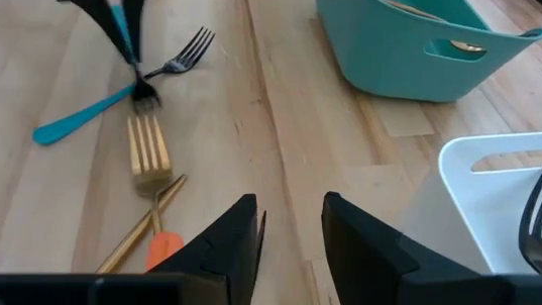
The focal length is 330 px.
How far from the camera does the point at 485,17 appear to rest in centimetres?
40.5

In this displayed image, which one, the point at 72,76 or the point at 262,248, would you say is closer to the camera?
the point at 262,248

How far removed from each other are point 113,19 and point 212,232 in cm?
23.8

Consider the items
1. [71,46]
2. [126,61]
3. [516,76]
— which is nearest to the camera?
[126,61]

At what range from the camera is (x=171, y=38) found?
0.325 meters

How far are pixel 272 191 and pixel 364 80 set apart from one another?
0.423 ft

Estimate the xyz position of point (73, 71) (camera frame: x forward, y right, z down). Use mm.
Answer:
(286, -177, -73)

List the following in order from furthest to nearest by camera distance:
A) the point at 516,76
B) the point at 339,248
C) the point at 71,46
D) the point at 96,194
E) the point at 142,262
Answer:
the point at 516,76, the point at 71,46, the point at 96,194, the point at 142,262, the point at 339,248

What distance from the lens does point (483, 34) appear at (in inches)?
9.01

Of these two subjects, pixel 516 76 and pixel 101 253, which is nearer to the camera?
pixel 101 253

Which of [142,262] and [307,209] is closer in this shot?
[142,262]

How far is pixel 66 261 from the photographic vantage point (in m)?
0.190

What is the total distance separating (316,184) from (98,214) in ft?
0.488

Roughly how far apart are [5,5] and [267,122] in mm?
318

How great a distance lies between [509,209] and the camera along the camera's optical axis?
0.729 ft

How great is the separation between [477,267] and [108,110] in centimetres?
26.3

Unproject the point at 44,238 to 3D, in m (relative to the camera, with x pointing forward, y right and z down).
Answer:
(0.197, -0.139, 0.053)

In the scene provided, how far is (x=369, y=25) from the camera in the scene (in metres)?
0.241

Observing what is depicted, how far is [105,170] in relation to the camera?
0.229 meters

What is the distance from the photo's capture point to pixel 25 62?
0.288 m

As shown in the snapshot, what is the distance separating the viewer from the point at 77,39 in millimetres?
313

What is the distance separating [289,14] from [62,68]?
0.238 m

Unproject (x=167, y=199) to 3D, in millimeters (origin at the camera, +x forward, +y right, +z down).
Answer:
(219, -70, 32)
